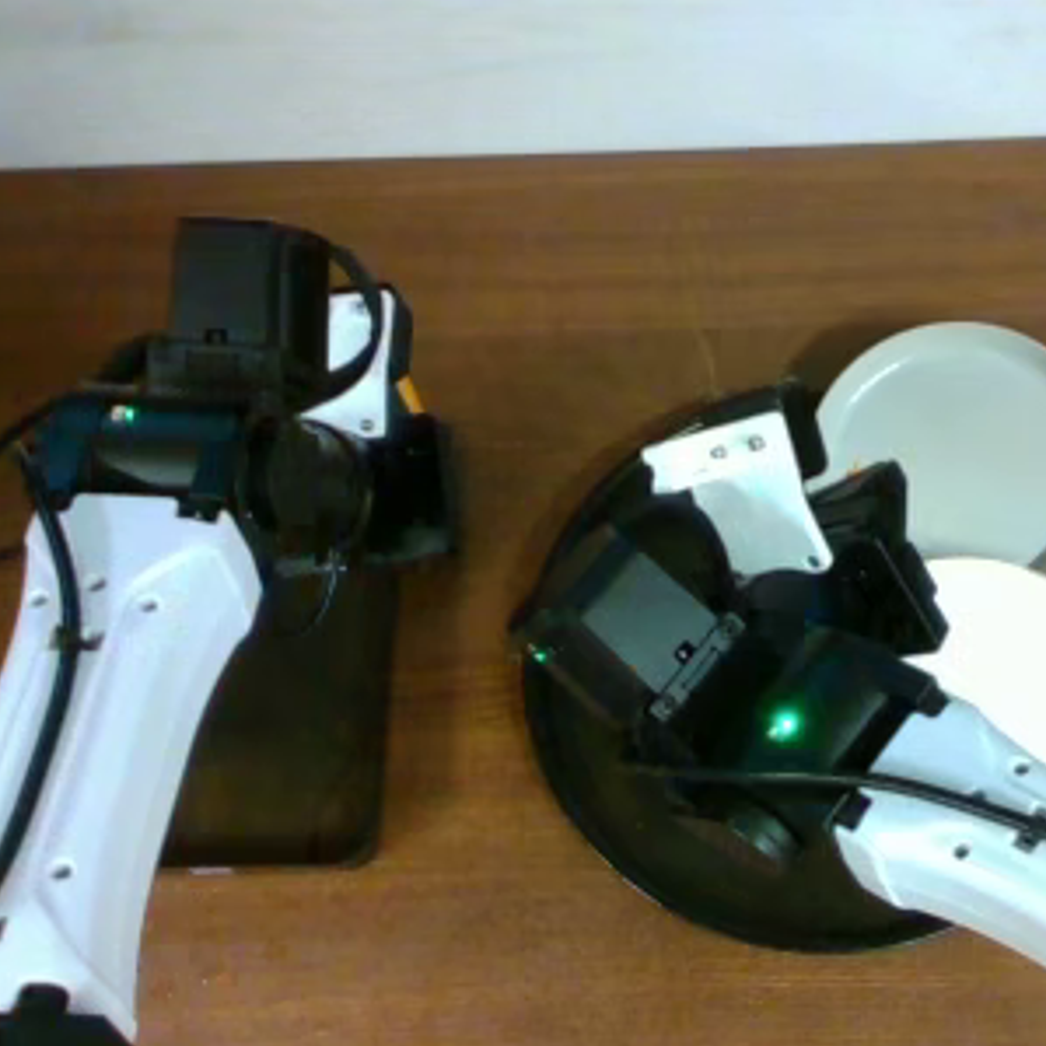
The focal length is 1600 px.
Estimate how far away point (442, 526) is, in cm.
71.8
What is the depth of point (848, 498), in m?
0.674
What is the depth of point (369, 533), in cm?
70.6
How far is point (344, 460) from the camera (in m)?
0.671
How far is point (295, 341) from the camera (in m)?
0.627
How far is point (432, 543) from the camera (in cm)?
71.9
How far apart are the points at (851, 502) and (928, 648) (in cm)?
7.0
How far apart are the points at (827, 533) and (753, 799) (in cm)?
15.4
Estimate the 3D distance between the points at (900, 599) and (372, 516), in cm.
23.4
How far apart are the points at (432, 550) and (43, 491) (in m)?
0.210
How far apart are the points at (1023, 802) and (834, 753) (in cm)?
6.5
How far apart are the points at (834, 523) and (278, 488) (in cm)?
22.3
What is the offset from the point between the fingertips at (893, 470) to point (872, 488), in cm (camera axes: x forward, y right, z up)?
-3.5, -1.2, -1.1
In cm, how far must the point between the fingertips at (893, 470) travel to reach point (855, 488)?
6.2
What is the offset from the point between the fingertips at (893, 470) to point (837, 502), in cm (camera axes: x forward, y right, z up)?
-7.2, -3.0, -2.0
